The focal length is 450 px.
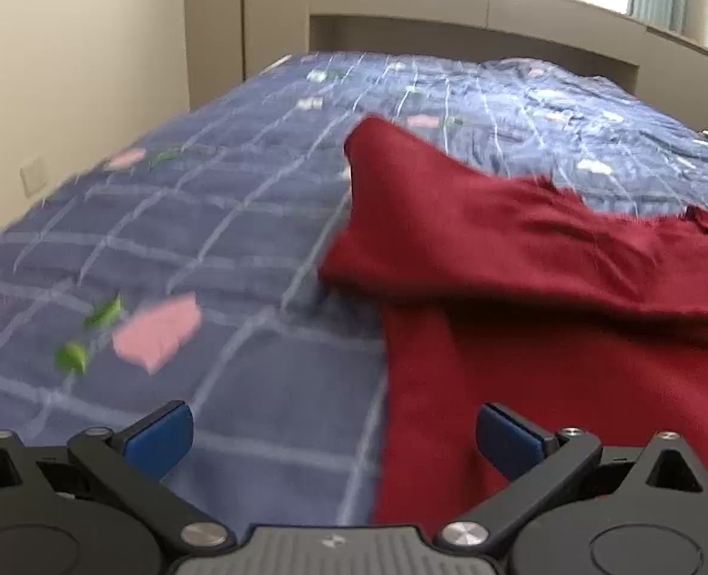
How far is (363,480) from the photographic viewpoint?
13.8 cm

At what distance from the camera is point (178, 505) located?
0.064 metres

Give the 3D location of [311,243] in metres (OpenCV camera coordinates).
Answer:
(-0.026, -0.027, 0.269)

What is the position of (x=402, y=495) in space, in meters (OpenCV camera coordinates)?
(0.016, 0.065, 0.128)

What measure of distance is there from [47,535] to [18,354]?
17.7cm

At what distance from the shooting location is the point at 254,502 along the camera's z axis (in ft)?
0.424

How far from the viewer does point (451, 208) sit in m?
0.240

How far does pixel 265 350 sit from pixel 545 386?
0.123 m

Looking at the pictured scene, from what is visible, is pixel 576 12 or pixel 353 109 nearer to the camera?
pixel 353 109

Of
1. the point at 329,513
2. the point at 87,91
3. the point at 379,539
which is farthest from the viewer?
the point at 87,91

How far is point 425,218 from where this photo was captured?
0.225 m

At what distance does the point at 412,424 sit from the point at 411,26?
1874mm

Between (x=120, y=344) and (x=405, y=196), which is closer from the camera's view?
(x=120, y=344)

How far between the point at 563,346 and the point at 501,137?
0.394 meters

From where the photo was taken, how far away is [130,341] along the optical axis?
0.189m

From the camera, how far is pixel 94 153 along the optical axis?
1.216m

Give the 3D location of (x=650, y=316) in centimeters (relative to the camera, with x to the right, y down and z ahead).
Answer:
(15.4, 1.4, 19.3)

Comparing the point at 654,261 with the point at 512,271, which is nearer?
the point at 512,271

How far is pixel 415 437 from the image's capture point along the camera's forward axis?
0.482 ft

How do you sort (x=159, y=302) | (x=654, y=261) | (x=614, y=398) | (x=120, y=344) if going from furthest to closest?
(x=654, y=261) > (x=159, y=302) > (x=120, y=344) > (x=614, y=398)

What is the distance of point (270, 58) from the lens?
1617 mm

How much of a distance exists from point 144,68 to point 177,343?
1.603 metres

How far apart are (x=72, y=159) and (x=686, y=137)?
159.0cm
